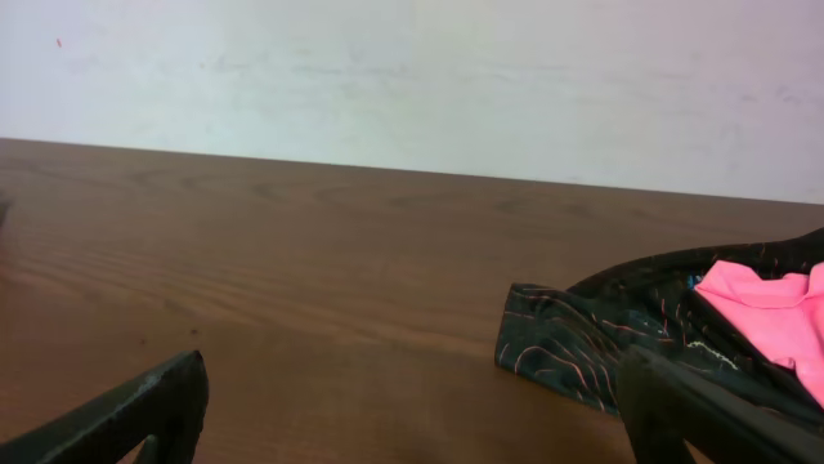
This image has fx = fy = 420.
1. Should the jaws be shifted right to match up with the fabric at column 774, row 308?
Yes.
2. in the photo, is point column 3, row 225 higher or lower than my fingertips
Higher.
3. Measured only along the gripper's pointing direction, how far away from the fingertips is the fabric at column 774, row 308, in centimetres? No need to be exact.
22 centimetres.
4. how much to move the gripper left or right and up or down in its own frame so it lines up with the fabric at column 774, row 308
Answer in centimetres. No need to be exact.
Right: 31 centimetres, down: 13 centimetres.
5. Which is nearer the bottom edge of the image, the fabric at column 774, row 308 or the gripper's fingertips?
The gripper's fingertips.
